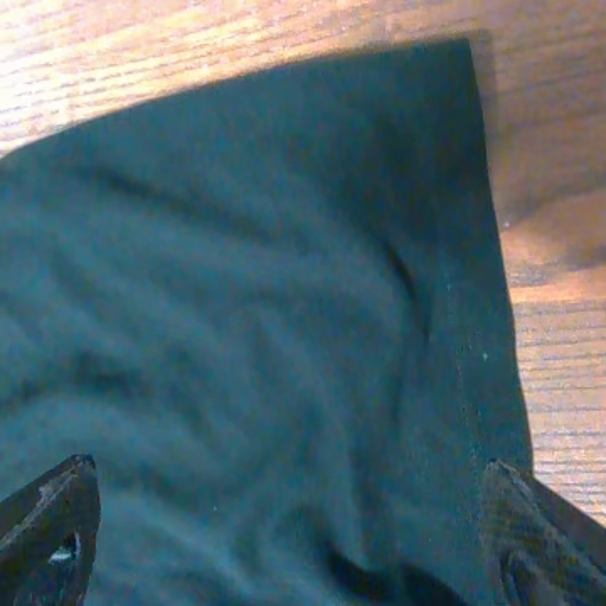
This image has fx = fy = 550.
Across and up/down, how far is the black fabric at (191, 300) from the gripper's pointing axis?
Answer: 4.2cm to the left and 2.3cm down
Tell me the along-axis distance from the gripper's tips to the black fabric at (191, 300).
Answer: about 13.4cm
